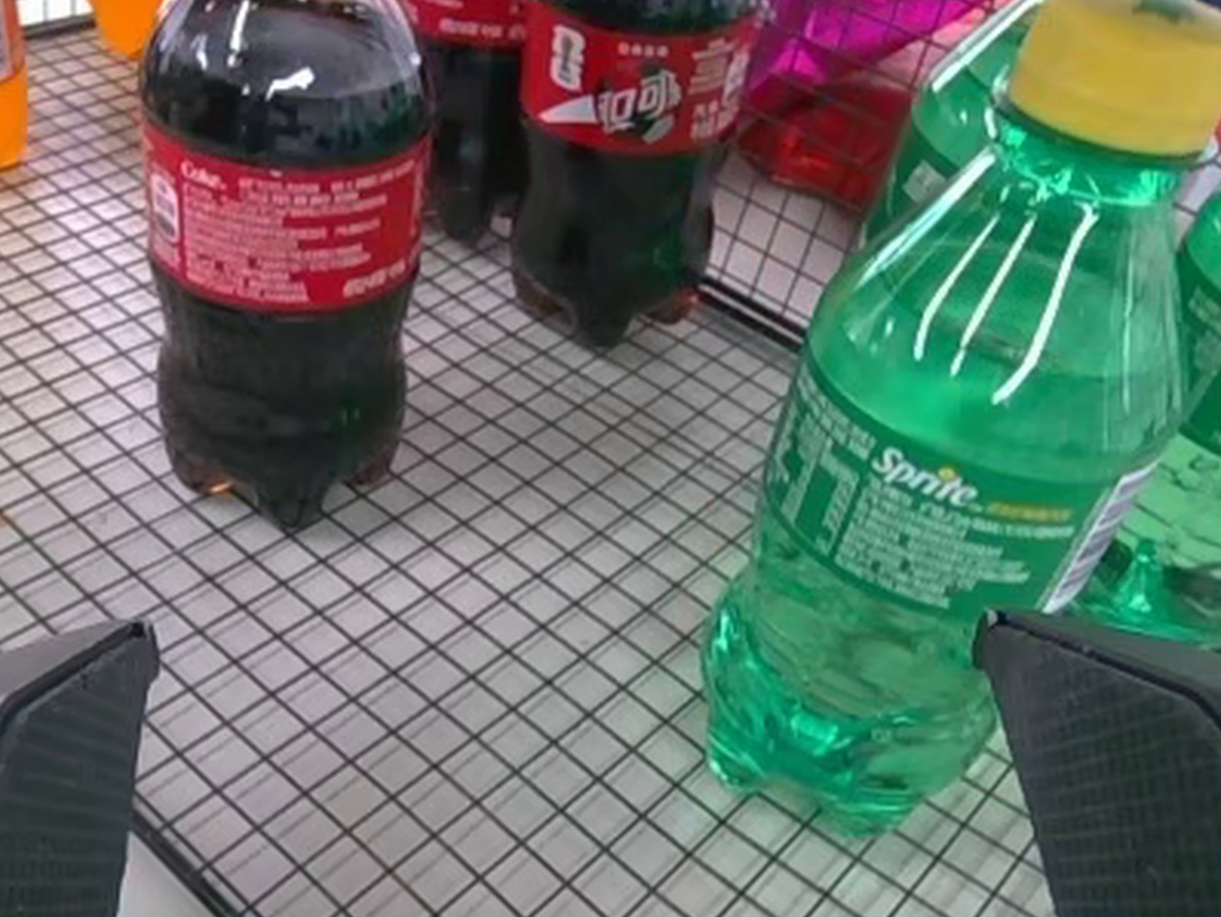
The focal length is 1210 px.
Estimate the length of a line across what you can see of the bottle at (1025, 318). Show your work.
Actual size ≈ 16.3 cm
Endpoints: (746, 785), (1211, 9)
Size in pixels = √((1211 - 746)² + (785 - 9)²) = 905 px
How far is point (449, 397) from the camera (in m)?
0.36
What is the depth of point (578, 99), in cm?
32.4
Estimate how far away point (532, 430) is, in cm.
35.9
